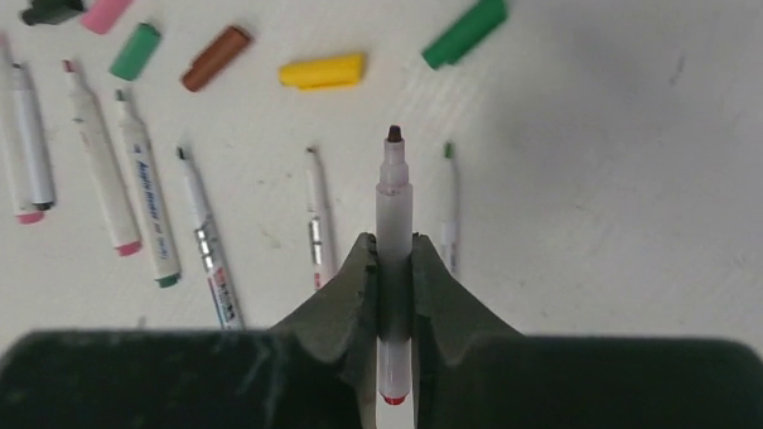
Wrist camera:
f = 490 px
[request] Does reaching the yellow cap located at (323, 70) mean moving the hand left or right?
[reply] left
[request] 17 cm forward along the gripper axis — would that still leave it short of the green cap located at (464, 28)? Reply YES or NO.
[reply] NO.
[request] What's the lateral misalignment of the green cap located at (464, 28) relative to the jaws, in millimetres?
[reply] 28 to the right
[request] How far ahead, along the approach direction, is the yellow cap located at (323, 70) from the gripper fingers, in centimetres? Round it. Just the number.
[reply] 10
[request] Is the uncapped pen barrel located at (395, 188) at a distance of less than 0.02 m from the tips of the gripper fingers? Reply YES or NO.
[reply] NO.
